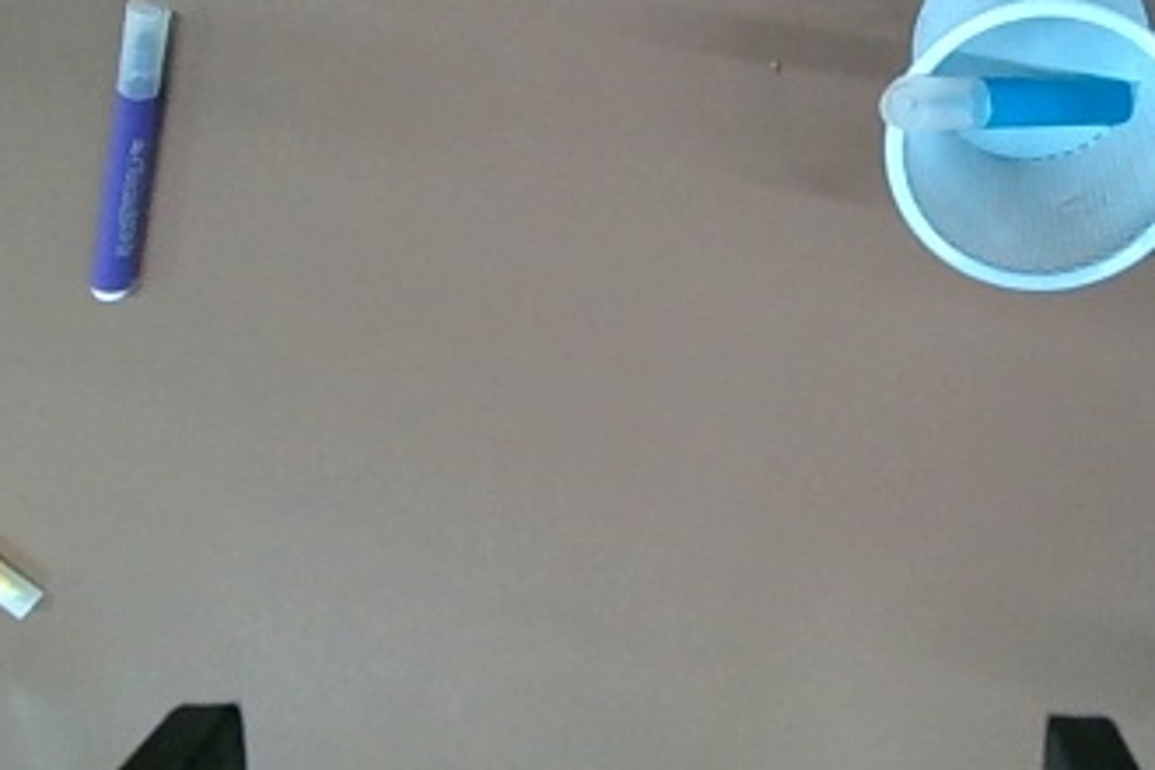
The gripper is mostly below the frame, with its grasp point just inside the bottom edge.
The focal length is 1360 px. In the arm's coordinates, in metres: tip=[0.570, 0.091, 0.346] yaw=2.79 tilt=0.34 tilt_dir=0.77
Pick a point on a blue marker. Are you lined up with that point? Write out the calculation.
Blue marker: at (134, 124)
Going straight down, the gripper lands at: (850, 23)
Offset right in the image ≈ -0.278 m
Offset up in the image ≈ -0.044 m
Image right, in the arm's axes = (cos(yaw), sin(yaw)) = (cos(2.79), sin(2.79)) = (-0.939, 0.344)
Image up, in the arm's axes = (-sin(yaw), cos(yaw)) = (-0.344, -0.939)
Move = offset right × image right + offset up × image up = -0.278 × (-0.939, 0.344) + (-0.044) × (-0.344, -0.939) = (0.276, -0.054) m
Target = tip + move = (0.570, 0.091) + (0.276, -0.054) = (0.846, 0.037) m
Distance to move = √(0.276² + (-0.054)²) = 0.281 m
Lined up (within 0.02 m)? 0.281 ≥ 0.02, so no
